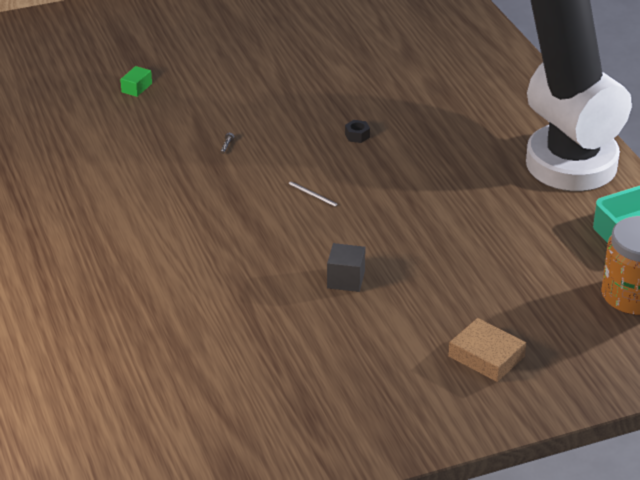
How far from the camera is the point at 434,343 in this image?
197.4 centimetres

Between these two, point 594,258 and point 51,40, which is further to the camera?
point 51,40

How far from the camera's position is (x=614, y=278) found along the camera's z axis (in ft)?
6.545

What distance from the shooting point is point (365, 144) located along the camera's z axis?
231.2cm

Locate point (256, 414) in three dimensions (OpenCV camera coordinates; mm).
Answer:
(-74, 203, 1876)

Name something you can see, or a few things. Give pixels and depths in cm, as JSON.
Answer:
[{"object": "block", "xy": [346, 267], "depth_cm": 203.0}]

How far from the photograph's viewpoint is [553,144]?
2222 millimetres

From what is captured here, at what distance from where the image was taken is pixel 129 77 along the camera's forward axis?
94.80 inches

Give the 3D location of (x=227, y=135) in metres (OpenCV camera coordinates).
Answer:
(-0.132, -0.149, 2.310)

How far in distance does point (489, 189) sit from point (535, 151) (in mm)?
84

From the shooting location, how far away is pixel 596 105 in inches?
84.39

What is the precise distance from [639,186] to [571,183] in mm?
97

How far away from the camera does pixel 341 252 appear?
2.047 m

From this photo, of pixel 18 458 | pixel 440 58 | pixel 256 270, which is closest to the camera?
pixel 18 458

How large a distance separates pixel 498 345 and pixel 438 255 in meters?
0.214

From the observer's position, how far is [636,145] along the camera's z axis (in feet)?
13.033

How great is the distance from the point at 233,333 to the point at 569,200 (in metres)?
0.525

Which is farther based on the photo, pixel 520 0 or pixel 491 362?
pixel 520 0
